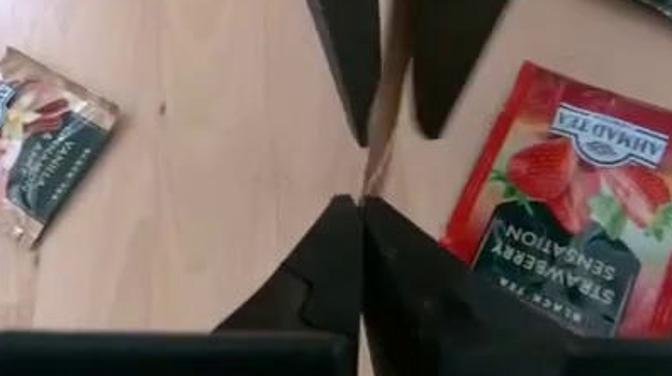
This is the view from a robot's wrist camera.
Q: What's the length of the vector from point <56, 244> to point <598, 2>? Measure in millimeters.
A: 219 mm
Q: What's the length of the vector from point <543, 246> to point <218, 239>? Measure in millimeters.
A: 107 mm
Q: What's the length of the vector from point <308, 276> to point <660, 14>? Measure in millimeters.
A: 180 mm
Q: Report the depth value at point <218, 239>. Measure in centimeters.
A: 19.4 cm
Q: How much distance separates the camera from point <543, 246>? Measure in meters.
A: 0.173 m
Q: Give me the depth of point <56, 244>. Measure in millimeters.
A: 205 mm
